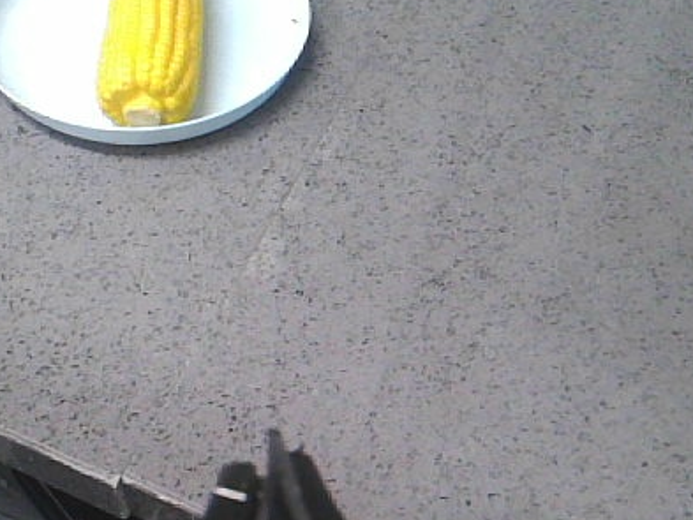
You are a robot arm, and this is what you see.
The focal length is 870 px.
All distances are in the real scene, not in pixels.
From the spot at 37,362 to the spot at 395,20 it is 11in.
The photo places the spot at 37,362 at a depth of 14in.
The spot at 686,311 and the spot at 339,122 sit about 7in from each other.
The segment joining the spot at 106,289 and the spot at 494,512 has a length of 7in.
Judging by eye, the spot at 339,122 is 18in from the camera.
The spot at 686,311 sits 16in from the camera.
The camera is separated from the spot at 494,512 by 13in.
